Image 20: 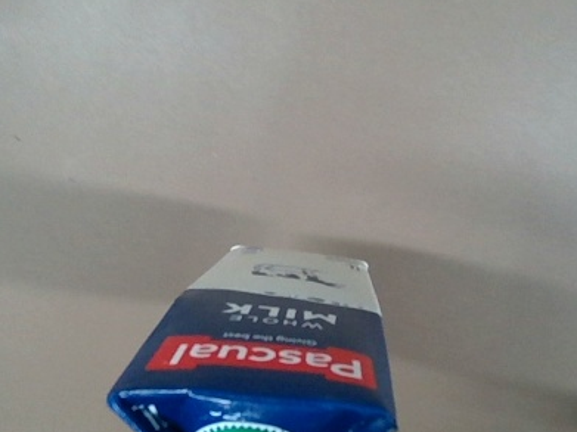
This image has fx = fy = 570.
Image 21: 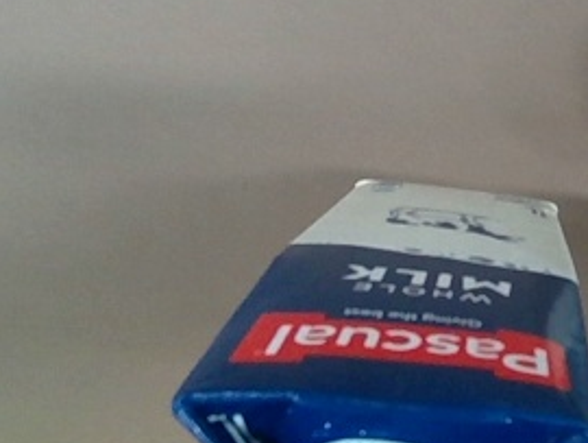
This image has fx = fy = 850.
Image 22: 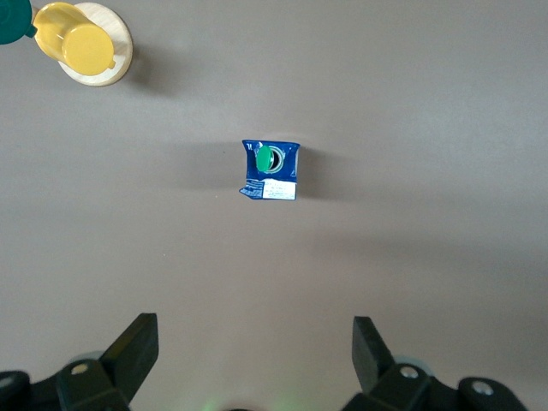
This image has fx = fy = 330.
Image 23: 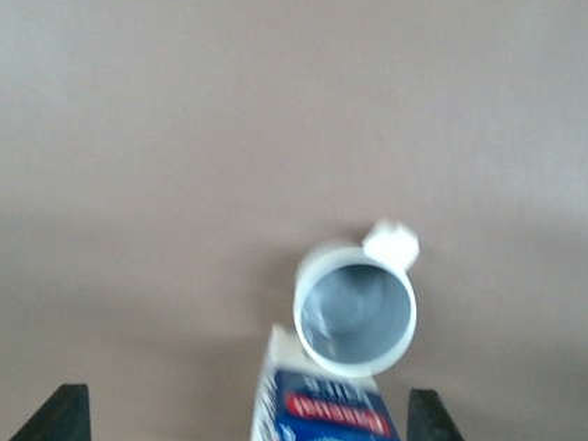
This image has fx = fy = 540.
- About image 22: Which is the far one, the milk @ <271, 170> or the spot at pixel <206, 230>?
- The spot at pixel <206, 230>.
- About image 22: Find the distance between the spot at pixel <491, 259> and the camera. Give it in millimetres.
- Around 617 millimeters.
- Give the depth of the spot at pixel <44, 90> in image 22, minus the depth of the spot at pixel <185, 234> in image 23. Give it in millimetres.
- 129 millimeters.
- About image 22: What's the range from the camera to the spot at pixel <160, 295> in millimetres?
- Around 650 millimeters.
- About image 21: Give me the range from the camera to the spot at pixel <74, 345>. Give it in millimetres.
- Around 488 millimeters.
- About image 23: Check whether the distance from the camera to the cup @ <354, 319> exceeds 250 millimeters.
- Yes.
